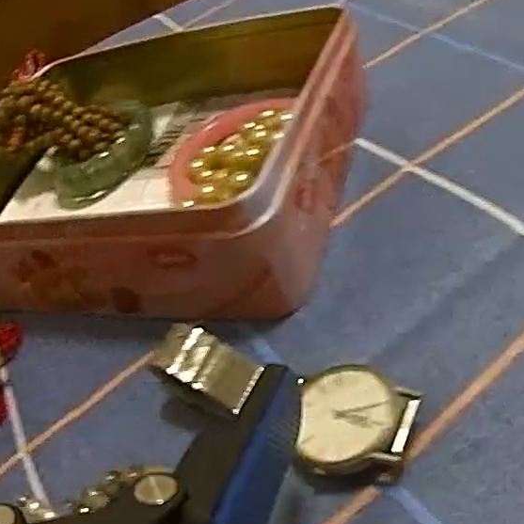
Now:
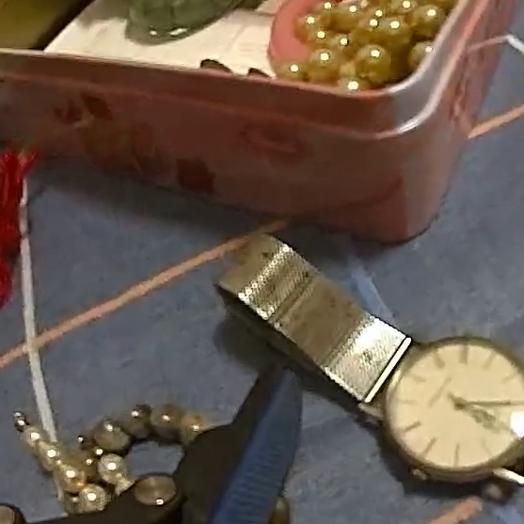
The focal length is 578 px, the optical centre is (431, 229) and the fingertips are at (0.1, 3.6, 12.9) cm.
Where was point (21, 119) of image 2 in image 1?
out of view
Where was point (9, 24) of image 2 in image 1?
out of view
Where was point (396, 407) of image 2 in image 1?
[294, 428]
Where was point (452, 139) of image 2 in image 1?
[310, 228]
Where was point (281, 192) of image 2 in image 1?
[189, 297]
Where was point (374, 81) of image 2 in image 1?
[236, 195]
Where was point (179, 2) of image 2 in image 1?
[92, 169]
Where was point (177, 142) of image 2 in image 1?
[106, 276]
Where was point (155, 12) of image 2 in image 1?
[76, 181]
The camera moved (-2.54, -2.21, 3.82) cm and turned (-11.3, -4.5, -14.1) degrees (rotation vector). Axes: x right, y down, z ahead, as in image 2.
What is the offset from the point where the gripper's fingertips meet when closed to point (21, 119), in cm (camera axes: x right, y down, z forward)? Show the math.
In image 1: out of view, so can't triangulate
Depth by eye ≈ 16.1 cm
Right of the camera ≈ -14.3 cm
Down from the camera ≈ -3.8 cm
From the fingertips = (right, down, depth) - fingertips = (-14.3, -3.8, 16.1) - (0.1, 3.6, 12.9) = (-14.4, -7.4, 3.2) cm
Between the fingers? no
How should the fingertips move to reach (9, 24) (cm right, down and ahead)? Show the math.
In image 1: out of view, so can't triangulate
Depth by eye ≈ 18.5 cm
Right of the camera ≈ -17.9 cm
Down from the camera ≈ -8.7 cm
From the fingertips = (right, down, depth) - fingertips = (-17.9, -8.7, 18.5) - (0.1, 3.6, 12.9) = (-18.0, -12.3, 5.6) cm
Between the fingers? no
